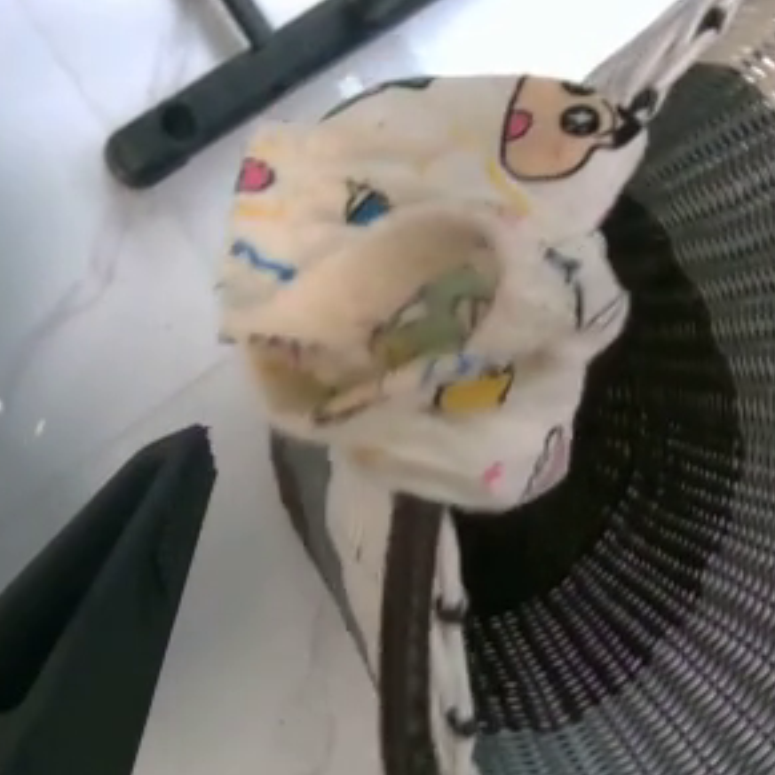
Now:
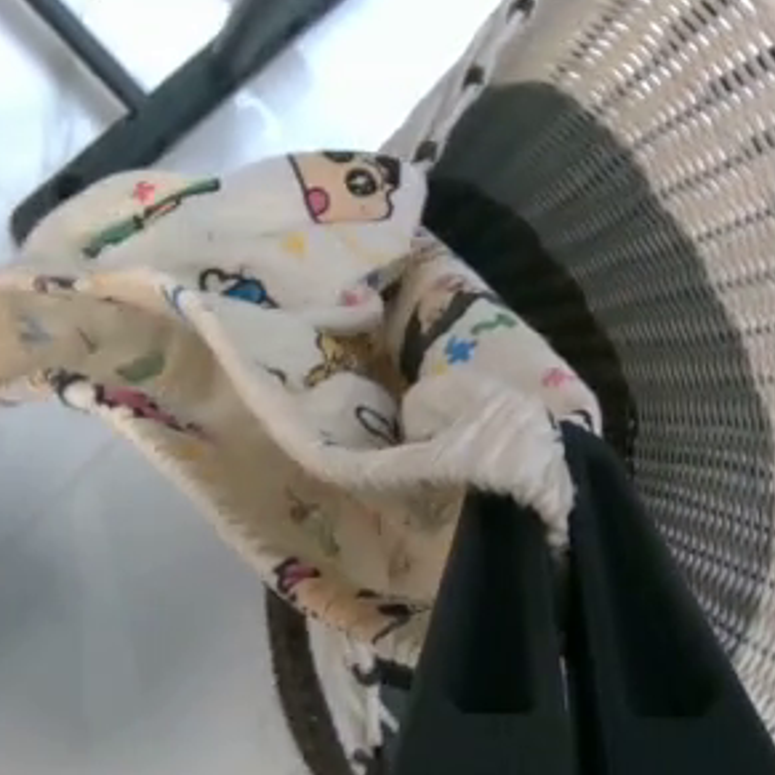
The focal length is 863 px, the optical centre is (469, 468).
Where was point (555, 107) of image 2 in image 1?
[734, 99]
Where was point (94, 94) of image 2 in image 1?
[217, 23]
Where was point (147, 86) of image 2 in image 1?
[275, 22]
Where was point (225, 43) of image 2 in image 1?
out of view
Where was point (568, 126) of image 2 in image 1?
[743, 123]
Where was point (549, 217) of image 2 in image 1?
[691, 223]
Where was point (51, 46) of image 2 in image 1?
out of view
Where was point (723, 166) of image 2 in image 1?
out of view
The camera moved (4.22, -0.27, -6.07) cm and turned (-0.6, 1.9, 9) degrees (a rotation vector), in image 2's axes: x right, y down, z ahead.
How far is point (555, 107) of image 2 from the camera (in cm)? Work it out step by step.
In image 1: (734, 99)
Lens distortion: small
With the camera's turn undone = (734, 99) rotated by (0.6, -1.9, -9) degrees = (643, 57)
Disparity in x = 643 − 555 = 88 px
Pixels from centre = 643 − 469 = 174 px
Depth = (focal length × move right − pixels from centre × move ahead) / disparity = (863 × 4.22 − 174 × (-6.07)) / 88 = (3641.86 − (-1056.18)) / 88 = 4698.04 / 88 = 53.4 cm
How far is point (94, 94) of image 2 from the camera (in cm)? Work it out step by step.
In image 1: (217, 23)
Lens distortion: small
With the camera's turn undone = (217, 23) rotated by (0.6, -1.9, -9) degrees = (116, 54)
Disparity in y = 54 − 94 = -40 px
Pixels from centre = 54 − 468 = -414 px
Depth = (focal length × move down − pixels from centre × move ahead) / disparity = (863 × (-0.27) − (-414) × (-6.07)) / (-40) = (-233.01 − 2512.98) / (-40) = -2745.99 / (-40) = 68.6 cm
